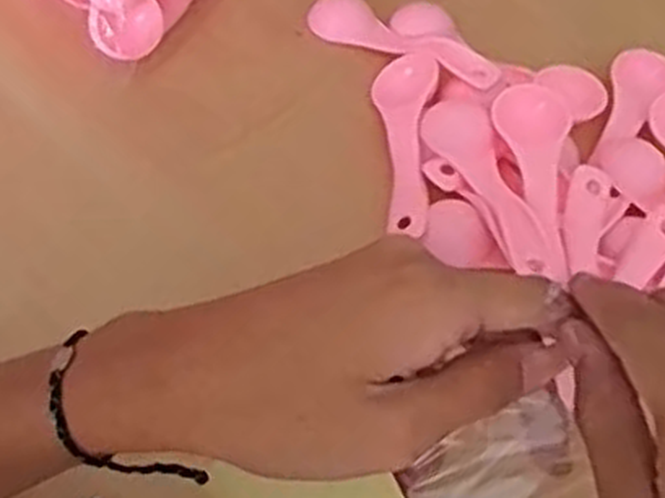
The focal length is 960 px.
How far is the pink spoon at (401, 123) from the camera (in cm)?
46.8
